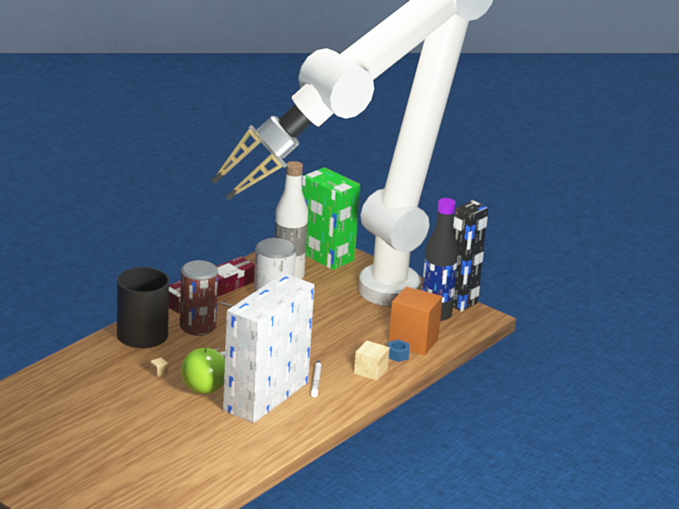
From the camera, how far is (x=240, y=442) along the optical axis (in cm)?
309.8

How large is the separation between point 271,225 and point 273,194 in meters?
0.188

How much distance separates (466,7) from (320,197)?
503mm

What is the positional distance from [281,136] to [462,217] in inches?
17.21

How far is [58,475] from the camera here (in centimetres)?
298.8

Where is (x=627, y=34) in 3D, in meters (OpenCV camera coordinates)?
(0.994, -0.758, 6.530)

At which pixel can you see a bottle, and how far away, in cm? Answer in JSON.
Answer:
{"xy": [442, 259], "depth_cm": 342.2}

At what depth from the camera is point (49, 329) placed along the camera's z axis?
15.471ft

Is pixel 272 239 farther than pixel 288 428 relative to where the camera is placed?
Yes

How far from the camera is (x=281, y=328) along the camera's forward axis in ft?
10.264

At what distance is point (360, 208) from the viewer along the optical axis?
5.403 meters

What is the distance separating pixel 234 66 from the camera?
6253 mm

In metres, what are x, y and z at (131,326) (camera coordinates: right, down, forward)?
(-0.364, 0.127, 3.319)

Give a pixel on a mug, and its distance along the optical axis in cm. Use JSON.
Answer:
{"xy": [142, 307], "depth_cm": 329.8}

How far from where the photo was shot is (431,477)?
425.6cm

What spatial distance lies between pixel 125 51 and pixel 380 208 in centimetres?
299.1

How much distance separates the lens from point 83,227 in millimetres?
5200

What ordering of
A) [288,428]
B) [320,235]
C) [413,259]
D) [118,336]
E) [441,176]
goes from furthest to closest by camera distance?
[441,176]
[413,259]
[320,235]
[118,336]
[288,428]
